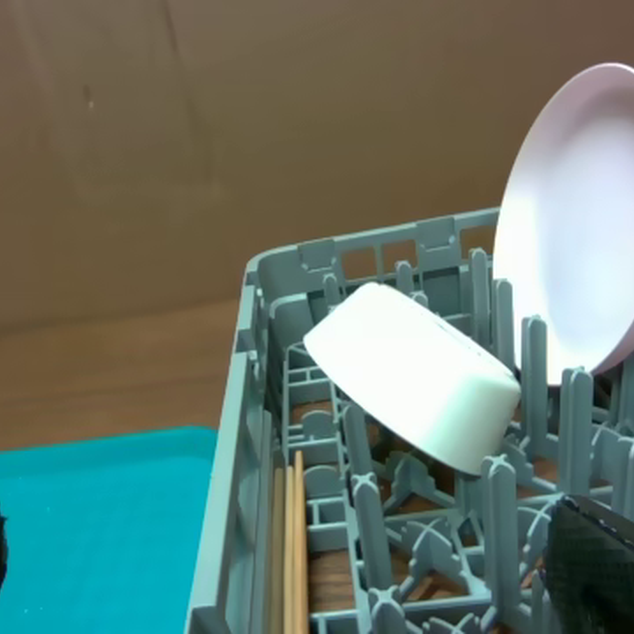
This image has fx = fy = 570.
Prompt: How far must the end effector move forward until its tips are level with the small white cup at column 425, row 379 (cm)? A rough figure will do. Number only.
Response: 15

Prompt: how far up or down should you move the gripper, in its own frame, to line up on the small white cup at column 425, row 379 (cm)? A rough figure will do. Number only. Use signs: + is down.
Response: +6

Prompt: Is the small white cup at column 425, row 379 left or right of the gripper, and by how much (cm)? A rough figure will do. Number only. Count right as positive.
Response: +7

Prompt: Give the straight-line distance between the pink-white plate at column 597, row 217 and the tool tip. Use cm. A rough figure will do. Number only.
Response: 33

